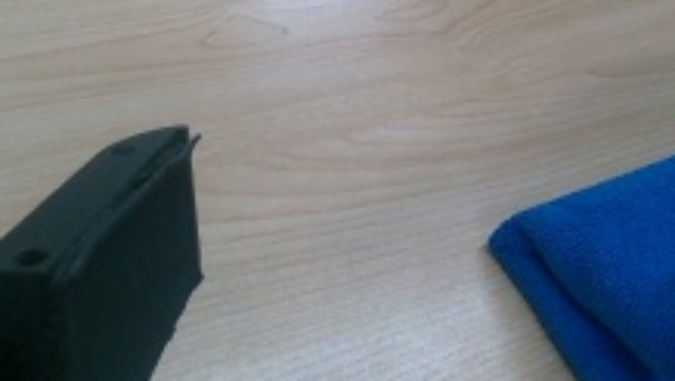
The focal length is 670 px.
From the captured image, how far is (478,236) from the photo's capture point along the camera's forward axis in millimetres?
209

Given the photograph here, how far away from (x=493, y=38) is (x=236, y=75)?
10.9 cm

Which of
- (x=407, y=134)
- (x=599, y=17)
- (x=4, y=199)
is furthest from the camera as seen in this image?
(x=599, y=17)

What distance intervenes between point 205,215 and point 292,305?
35 millimetres

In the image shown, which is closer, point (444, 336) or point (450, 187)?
point (444, 336)

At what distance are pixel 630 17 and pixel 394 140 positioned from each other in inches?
6.06

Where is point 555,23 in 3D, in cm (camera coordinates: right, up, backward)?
(9.5, 7.2, -28.1)

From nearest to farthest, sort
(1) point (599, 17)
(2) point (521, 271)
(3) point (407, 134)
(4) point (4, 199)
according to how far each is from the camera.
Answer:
(4) point (4, 199), (2) point (521, 271), (3) point (407, 134), (1) point (599, 17)

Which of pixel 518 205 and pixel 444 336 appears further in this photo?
pixel 518 205

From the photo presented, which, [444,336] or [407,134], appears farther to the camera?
[407,134]

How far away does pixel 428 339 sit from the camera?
0.610ft

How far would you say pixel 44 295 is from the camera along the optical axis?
0.209ft

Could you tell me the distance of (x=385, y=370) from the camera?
0.179 m

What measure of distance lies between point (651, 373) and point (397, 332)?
6.7 centimetres

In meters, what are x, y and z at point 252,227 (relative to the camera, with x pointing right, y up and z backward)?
(-0.023, -0.010, -0.192)

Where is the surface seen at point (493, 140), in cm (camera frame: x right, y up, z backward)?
(5.5, 1.7, -23.3)

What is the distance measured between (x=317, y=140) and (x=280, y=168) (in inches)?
0.67

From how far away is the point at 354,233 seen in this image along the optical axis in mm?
199

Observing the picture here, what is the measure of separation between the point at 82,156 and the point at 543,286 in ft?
0.447

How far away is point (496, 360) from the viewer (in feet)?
0.614

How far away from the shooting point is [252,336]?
0.176 metres

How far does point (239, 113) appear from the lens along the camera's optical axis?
213mm

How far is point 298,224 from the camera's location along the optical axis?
0.196 meters
